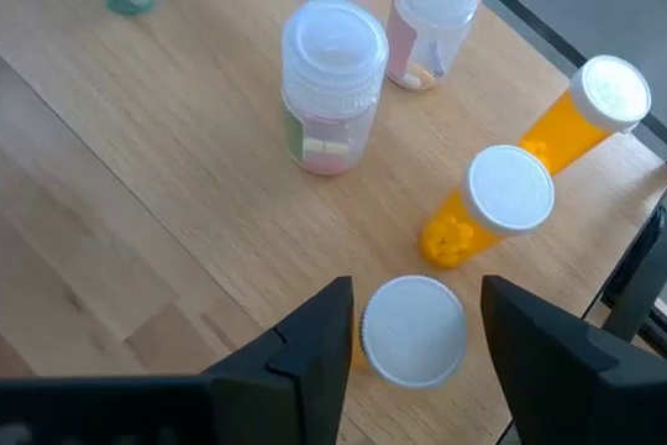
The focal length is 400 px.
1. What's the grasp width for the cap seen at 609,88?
It measures about 27mm.
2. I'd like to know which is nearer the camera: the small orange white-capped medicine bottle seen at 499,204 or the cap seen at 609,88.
The small orange white-capped medicine bottle, I think.
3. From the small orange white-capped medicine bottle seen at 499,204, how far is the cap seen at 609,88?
I'd say 64mm.
